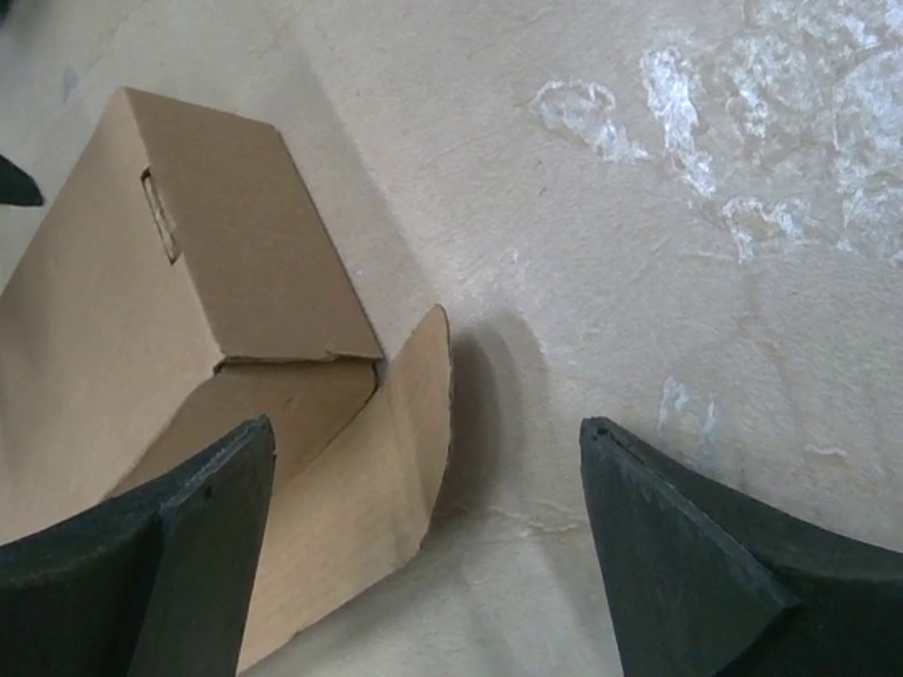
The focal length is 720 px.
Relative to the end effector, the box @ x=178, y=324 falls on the left.
